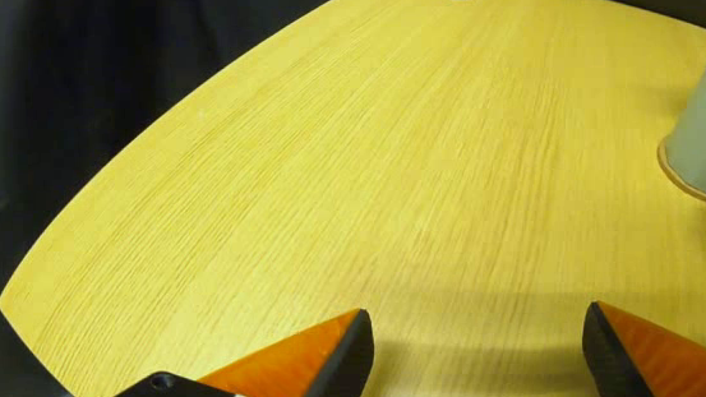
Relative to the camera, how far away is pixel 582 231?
223 millimetres

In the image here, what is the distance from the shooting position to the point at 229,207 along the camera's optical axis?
0.269 meters

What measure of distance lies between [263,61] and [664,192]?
1.266 feet

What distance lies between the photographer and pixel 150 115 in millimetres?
729

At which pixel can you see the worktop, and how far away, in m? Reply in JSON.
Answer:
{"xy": [432, 190], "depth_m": 0.260}

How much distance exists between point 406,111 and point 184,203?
189 mm

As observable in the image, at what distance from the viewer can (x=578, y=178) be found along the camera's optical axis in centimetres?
25.1

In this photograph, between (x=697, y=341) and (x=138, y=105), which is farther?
(x=138, y=105)

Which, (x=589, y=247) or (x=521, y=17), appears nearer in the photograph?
(x=589, y=247)

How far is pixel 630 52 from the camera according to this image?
36.0 centimetres

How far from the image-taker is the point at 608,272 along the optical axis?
0.201 m

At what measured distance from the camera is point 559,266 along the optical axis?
0.690 ft

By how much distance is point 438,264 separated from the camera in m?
0.224

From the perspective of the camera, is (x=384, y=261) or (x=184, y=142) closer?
(x=384, y=261)

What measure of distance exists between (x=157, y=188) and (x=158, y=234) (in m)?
0.047

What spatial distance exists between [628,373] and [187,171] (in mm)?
300

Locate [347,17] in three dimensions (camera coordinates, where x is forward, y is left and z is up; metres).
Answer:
(0.445, 0.018, 0.240)

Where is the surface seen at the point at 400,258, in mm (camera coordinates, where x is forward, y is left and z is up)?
(230, -26, -39)
